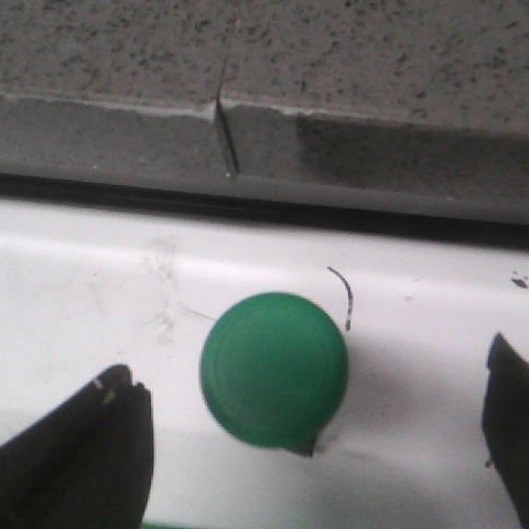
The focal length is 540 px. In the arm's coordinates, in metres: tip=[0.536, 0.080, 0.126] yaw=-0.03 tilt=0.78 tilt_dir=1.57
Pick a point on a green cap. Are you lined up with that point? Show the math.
Green cap: at (273, 370)
Spot straight below the gripper: (319, 411)
Error right in the image: about -0.011 m
Error up in the image: about 0.010 m
Image right, in the arm's axes = (cos(yaw), sin(yaw)) = (cos(-0.03), sin(-0.03)) = (1.000, -0.030)
Image up, in the arm's axes = (-sin(yaw), cos(yaw)) = (0.030, 1.000)
Move = error right * image right + error up * image up = -0.011 * (1.000, -0.030) + 0.010 * (0.030, 1.000) = (-0.011, 0.010) m
Goal = tip + move = (0.536, 0.080) + (-0.011, 0.010) = (0.525, 0.090) m
Distance to move = sqrt((-0.011)^2 + 0.010^2) = 0.015 m
Lined up (within 0.02 m)? 0.015 < 0.02, so yes
